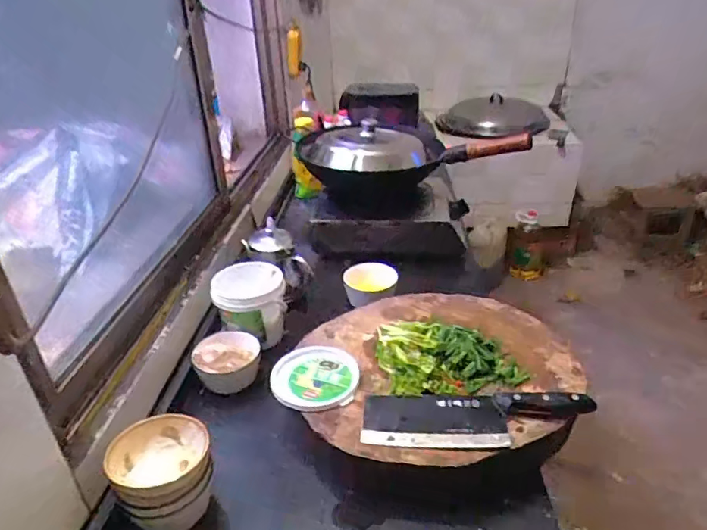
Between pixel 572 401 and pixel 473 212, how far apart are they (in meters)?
1.757

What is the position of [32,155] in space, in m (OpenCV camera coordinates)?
(-0.643, -0.220, 1.001)

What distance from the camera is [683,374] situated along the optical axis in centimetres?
169.5

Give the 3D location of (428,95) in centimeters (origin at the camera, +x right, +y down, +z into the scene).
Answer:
(35.5, -80.4, 235.4)

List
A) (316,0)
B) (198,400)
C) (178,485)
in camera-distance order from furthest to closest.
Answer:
(316,0) > (198,400) > (178,485)

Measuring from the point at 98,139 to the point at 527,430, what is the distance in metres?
1.019

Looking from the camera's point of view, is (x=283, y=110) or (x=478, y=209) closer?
(x=283, y=110)

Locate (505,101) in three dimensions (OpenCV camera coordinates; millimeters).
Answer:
(732, -784, 2391)

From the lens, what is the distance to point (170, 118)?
1.062m

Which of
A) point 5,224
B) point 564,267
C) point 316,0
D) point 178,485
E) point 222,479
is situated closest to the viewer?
point 178,485

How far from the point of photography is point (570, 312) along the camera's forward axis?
7.179 ft

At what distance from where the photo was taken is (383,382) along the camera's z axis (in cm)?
71.3

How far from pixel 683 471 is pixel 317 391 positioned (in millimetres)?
1327

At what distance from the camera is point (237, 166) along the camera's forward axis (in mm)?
1470

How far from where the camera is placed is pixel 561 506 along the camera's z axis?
137.2 cm

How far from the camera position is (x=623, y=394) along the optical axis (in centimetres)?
166.6

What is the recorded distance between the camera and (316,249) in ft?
3.759

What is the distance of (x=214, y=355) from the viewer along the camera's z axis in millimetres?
790

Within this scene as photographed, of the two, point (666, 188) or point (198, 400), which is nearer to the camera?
point (198, 400)

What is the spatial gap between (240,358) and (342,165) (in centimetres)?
46.2

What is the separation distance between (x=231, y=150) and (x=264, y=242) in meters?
0.629

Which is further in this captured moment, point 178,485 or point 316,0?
point 316,0

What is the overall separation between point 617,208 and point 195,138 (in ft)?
7.012
